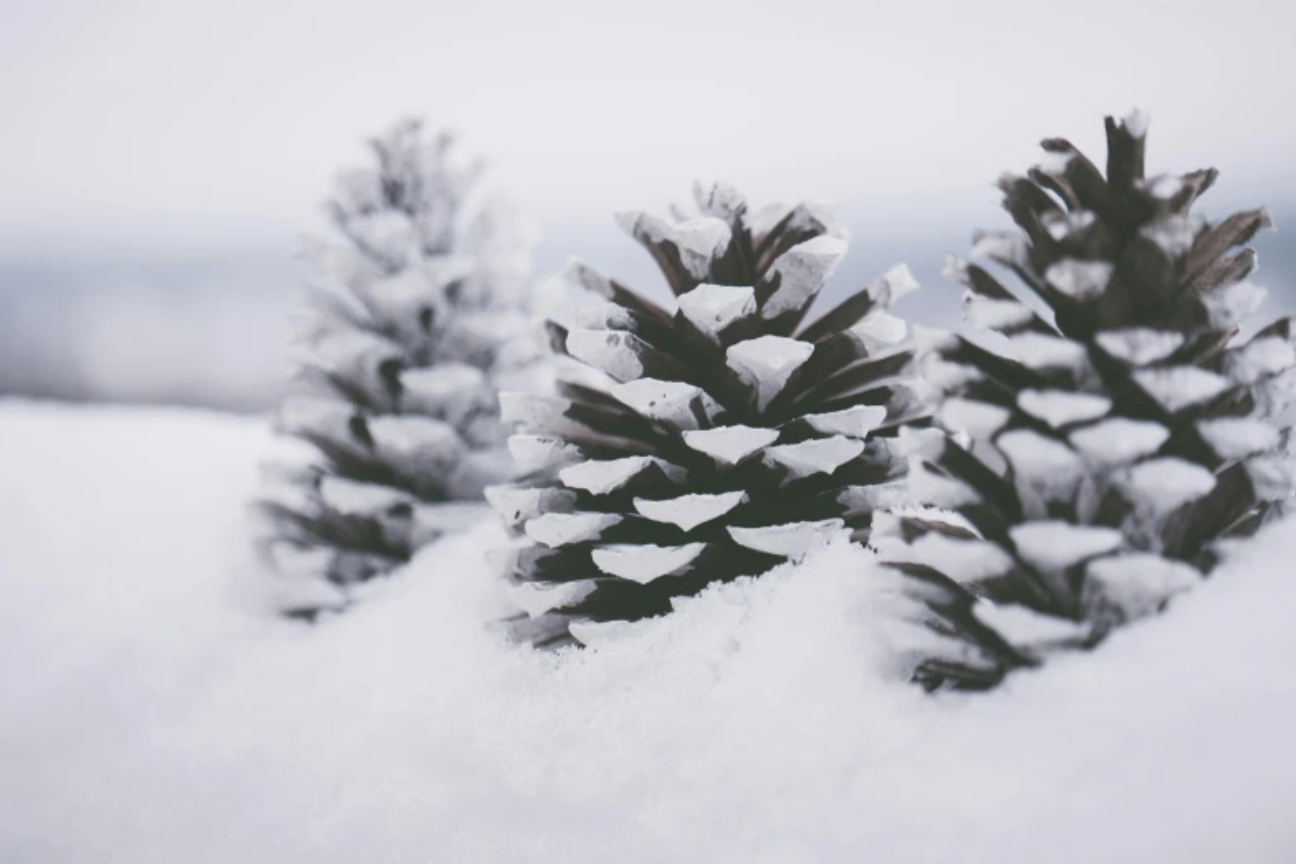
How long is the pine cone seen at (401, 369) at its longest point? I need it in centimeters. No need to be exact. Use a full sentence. The length of the pine cone seen at (401, 369) is about 10 cm.
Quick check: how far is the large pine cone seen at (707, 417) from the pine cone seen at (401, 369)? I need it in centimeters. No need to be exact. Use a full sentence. The estimated distance from the pine cone seen at (401, 369) to the large pine cone seen at (707, 417) is 10 cm.
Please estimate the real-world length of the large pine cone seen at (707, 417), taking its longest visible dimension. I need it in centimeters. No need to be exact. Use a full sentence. The real-world length of the large pine cone seen at (707, 417) comes to approximately 9 cm.
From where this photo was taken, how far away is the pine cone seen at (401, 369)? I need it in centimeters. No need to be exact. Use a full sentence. Seen from the camera, the pine cone seen at (401, 369) lies at a depth of 30 cm.
